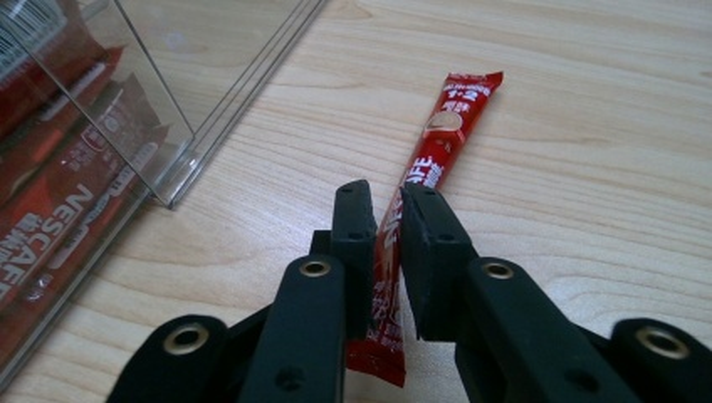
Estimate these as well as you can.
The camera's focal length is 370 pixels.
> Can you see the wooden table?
Yes.
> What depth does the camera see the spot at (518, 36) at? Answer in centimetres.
20.3cm.
